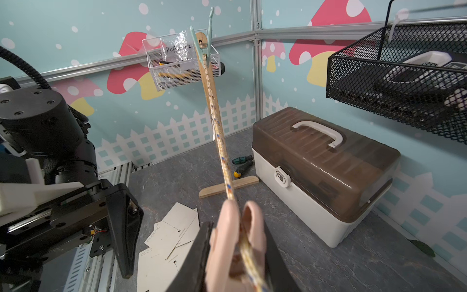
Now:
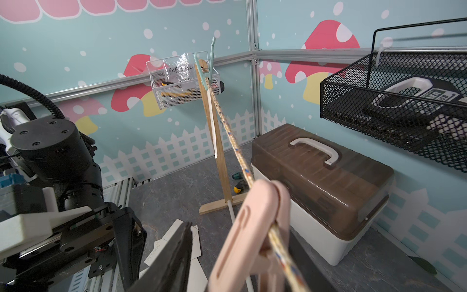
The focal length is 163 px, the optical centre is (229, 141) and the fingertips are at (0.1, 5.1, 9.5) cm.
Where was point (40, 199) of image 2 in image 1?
[23, 169]
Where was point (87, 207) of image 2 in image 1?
[79, 183]
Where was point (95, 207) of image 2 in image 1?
[88, 183]
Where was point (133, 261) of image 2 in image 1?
[128, 239]
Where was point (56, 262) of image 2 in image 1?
[48, 238]
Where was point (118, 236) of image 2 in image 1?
[111, 213]
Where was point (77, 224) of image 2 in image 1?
[68, 200]
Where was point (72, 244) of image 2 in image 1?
[62, 219]
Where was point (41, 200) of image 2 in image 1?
[24, 171]
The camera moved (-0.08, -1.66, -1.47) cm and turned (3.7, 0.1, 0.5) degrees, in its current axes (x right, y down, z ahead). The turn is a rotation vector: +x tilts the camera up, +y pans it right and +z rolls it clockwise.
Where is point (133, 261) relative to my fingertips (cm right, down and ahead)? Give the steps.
Match in image 1: (128, 239)
Lens distortion: small
Corrected for the turn = (128, 239) rotated by (-3.7, -0.1, -0.5) degrees = (124, 255)
Parallax in x = 124 - 133 = -9 px, too small to triangulate
Estimated depth ~ 19.0 cm
Right of the camera ~ -11.2 cm
Down from the camera ~ 13.1 cm
Offset = (right, down, depth) - fingertips = (-11.2, 13.1, 19.0) - (0.1, 5.1, 9.5) = (-11.3, 8.0, 9.5) cm
If I closed now, would that point be between the fingertips? no
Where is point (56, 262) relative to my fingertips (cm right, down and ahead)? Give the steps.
Match in image 1: (48, 238)
Lens distortion: small
Corrected for the turn = (48, 238) rotated by (-3.7, -0.1, -0.5) degrees = (41, 255)
Parallax in x = 41 - 56 = -15 px
Pixels from centre = 41 - 229 = -188 px
Depth = (focal length * move right - pixels from centre * move ahead) / parallax = (163 * (-0.08) - (-188) * (-1.47)) / (-15) = (-13.04 - 276.36) / (-15) = -289.4 / (-15) = 19.3 cm
Right of the camera ~ -20.5 cm
Down from the camera ~ 13.4 cm
Offset = (right, down, depth) - fingertips = (-20.5, 13.4, 19.3) - (0.1, 5.1, 9.5) = (-20.6, 8.3, 9.8) cm
If I closed now, would that point be between the fingertips? no
